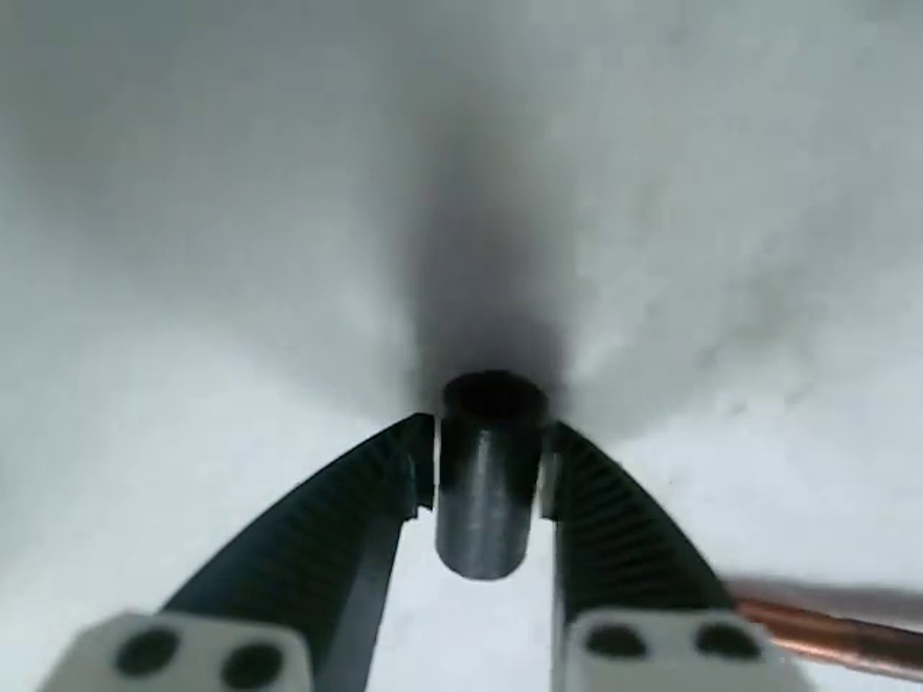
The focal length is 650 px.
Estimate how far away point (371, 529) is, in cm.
10.0
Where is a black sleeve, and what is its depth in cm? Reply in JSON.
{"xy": [491, 498], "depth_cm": 12.0}
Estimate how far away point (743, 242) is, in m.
0.105
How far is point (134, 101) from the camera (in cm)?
10.7
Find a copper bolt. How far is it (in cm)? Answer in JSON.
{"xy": [829, 635], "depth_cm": 13.9}
